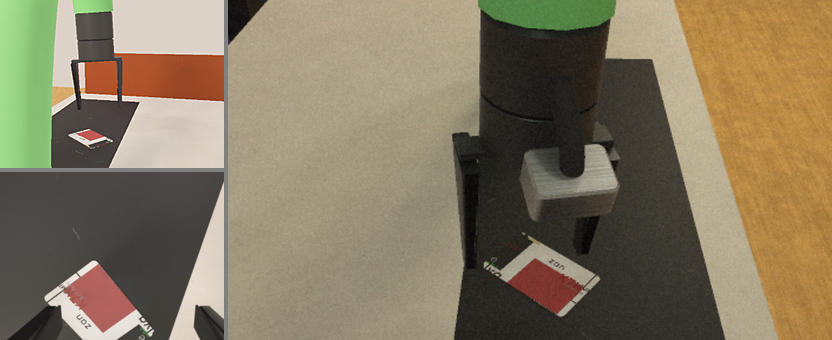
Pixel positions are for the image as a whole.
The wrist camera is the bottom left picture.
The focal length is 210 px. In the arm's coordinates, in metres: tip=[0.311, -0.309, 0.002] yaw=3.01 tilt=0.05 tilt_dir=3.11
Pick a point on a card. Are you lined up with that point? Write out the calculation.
Card: pixel (100, 312)
Going straight down, the gripper lands at: (124, 281)
Gap right in the picture: about -0.021 m
Gap up in the picture: about -0.028 m
Picture right, in the arm's axes = (cos(yaw), sin(yaw)) = (cos(3.01), sin(3.01)) = (-0.991, 0.131)
Picture up, in the arm's axes = (-sin(yaw), cos(yaw)) = (-0.131, -0.991)
Move = gap right * picture right + gap up * picture up = -0.021 * (-0.991, 0.131) + (-0.028) * (-0.131, -0.991) = (0.024, 0.025) m
Goal = tip + move = (0.311, -0.309) + (0.024, 0.025) = (0.335, -0.284) m
Length of the move = sqrt(0.024^2 + 0.025^2) = 0.035 m
Lined up (within 0.02 m)? 0.035 >= 0.02, so no
